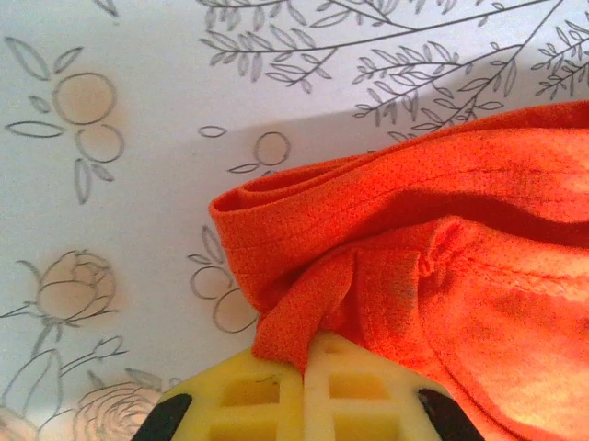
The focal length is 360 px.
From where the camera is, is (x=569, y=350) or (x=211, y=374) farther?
(x=569, y=350)

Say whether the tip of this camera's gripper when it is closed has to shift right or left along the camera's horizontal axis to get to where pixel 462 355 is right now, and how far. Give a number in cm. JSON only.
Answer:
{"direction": "right", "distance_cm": 4.2}

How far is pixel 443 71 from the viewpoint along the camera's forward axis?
0.295 ft

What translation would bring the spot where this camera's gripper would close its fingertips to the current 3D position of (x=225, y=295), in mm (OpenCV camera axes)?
(-20, -15, -2)

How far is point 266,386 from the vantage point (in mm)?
72

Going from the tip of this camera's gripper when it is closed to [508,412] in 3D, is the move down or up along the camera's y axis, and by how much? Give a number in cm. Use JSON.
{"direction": "down", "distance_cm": 1.8}

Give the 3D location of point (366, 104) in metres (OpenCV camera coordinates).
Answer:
(0.017, -0.029, 0.089)

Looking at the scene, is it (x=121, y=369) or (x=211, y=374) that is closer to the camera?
(x=211, y=374)

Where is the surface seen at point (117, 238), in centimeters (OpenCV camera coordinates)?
(-4.3, 0.4, 8.5)

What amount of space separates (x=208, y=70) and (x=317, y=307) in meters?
0.06

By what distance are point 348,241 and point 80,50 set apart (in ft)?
0.24

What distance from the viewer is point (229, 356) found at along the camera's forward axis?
9.5 centimetres

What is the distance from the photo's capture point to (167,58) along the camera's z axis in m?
0.08

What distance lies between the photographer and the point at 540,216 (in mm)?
88

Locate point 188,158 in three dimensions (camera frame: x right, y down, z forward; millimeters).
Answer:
(-26, -15, 85)

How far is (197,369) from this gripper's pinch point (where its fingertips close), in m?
0.03

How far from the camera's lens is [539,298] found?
0.296ft

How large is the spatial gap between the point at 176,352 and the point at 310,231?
4.8 cm

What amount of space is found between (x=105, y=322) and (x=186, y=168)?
0.143 feet

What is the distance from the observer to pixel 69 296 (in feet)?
0.28

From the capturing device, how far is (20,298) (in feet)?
0.28

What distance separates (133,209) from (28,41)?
41 millimetres

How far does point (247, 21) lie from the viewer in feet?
0.27

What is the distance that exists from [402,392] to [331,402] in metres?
0.01
